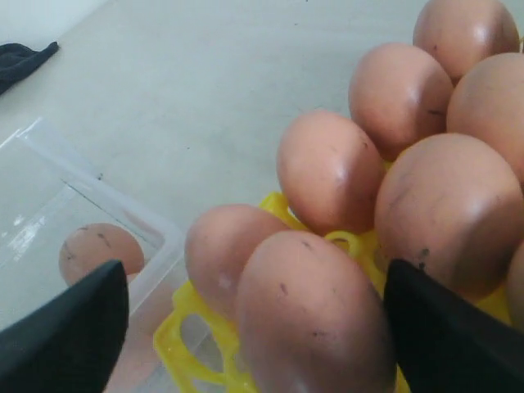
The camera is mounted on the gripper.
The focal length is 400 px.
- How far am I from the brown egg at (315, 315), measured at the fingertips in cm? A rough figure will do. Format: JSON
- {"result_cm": 3}
